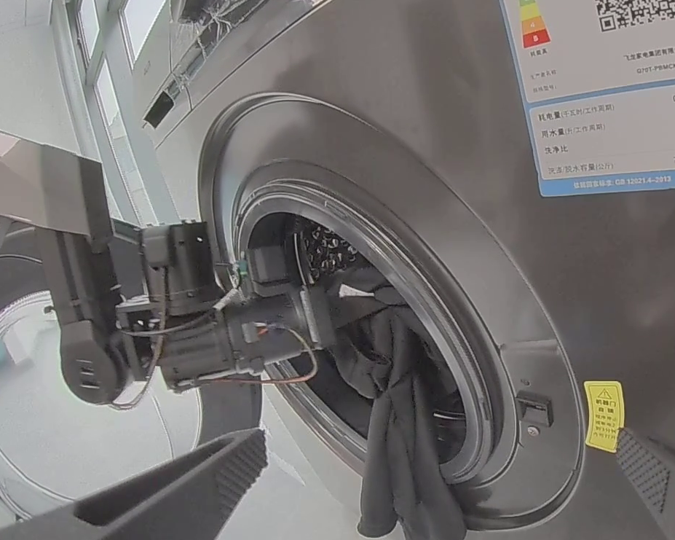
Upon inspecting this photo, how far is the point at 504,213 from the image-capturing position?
0.150 m

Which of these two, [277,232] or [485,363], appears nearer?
[485,363]

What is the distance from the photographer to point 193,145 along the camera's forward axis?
378 millimetres

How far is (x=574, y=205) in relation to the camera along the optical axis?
123 mm

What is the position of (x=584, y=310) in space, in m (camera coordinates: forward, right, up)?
(0.140, 0.105, -0.020)

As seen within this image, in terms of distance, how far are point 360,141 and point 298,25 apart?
75mm

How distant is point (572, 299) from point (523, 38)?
0.362ft

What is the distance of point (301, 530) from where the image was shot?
688 mm

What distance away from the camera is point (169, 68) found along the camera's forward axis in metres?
0.330

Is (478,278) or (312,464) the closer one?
(478,278)

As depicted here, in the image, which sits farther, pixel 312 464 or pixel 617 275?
pixel 312 464

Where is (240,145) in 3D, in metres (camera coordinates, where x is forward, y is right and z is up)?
(0.313, -0.084, 0.102)

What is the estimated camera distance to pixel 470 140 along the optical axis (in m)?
0.147

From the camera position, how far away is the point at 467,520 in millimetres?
339

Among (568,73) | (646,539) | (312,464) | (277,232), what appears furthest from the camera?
(312,464)

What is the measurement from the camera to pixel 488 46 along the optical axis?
12.0cm

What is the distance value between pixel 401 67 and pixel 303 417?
1.623 feet

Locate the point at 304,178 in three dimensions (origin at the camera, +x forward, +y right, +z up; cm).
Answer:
(27.1, -2.5, 6.5)

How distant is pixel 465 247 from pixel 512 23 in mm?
108

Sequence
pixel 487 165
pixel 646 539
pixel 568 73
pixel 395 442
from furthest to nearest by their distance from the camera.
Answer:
pixel 395 442 > pixel 646 539 > pixel 487 165 > pixel 568 73

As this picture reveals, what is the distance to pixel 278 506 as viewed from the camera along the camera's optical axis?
765 millimetres

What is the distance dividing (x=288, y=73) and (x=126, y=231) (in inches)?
12.28

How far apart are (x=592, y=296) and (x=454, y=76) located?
0.362ft
